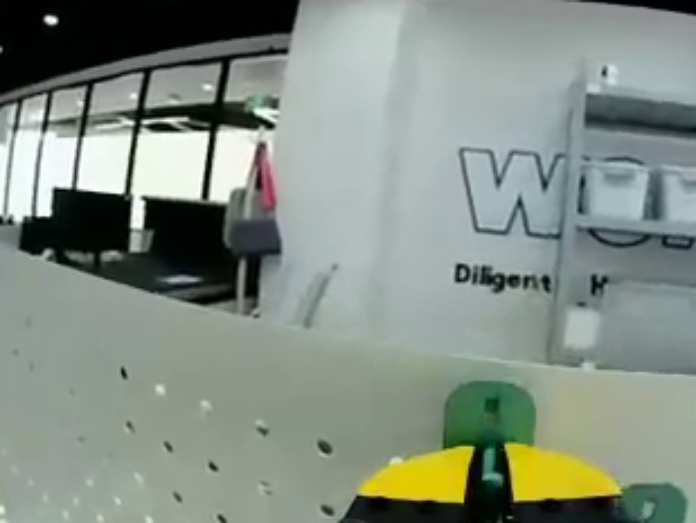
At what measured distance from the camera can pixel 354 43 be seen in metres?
2.488

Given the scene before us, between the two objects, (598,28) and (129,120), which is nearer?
(598,28)

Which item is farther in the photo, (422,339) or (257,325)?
(422,339)

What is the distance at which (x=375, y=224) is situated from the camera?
2439mm

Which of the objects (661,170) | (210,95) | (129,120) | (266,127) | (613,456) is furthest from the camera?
(129,120)

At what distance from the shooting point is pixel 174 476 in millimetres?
186

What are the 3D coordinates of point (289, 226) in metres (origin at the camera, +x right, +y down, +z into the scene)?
(-0.329, -0.187, 2.643)

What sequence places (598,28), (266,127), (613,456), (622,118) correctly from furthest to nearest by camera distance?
(266,127) > (598,28) > (622,118) > (613,456)

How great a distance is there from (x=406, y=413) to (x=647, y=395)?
0.229ft

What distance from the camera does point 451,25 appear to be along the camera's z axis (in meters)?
2.532

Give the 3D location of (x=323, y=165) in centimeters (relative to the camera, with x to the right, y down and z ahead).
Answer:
(-14.5, -50.9, 255.5)

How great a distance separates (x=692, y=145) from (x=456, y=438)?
8.673 ft

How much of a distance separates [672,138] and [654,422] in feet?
8.510

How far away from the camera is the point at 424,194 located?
2.600m

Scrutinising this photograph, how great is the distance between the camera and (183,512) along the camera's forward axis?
18.7cm

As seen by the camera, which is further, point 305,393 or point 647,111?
point 647,111

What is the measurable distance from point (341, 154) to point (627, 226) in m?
1.495

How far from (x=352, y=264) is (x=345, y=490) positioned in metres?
2.343

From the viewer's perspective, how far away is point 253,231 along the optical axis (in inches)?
101.92

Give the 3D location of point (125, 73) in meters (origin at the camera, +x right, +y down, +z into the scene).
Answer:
(-2.520, -1.868, 4.445)

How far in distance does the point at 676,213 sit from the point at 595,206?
35.2cm

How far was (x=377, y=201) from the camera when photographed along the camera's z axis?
2447mm

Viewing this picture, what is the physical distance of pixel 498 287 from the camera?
95.81 inches
